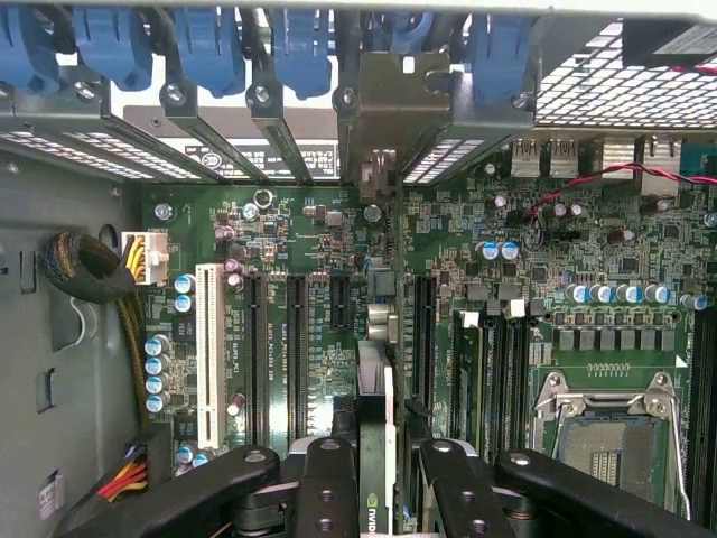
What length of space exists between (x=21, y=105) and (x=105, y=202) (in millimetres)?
96

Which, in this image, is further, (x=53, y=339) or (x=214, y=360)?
(x=214, y=360)

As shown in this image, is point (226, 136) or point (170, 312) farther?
point (170, 312)

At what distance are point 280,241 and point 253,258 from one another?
15 millimetres

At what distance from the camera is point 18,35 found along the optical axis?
88 millimetres

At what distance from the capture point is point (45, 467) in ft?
0.510

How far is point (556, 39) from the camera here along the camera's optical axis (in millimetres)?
99

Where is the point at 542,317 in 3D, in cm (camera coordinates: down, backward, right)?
(2.2, -21.9, 9.2)

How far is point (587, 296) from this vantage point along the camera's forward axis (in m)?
0.218

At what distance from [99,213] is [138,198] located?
27 millimetres

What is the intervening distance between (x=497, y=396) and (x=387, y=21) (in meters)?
0.182

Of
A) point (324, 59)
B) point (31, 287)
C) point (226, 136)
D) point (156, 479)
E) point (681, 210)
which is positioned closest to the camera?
point (324, 59)

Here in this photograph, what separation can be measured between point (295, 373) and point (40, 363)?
0.342 feet

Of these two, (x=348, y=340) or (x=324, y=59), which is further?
(x=348, y=340)

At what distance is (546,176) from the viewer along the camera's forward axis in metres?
0.212

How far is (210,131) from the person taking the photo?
0.120m

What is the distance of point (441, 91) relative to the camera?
0.337 ft

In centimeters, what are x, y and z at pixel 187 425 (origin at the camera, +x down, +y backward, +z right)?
(7.4, -21.4, -8.3)

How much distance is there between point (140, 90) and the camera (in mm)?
99

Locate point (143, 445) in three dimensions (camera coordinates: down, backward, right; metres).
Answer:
(0.077, -0.198, -0.097)

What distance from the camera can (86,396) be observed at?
17.9 cm

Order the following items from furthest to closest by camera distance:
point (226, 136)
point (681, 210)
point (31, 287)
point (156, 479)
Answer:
1. point (681, 210)
2. point (156, 479)
3. point (31, 287)
4. point (226, 136)

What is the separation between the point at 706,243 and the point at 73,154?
0.921 ft
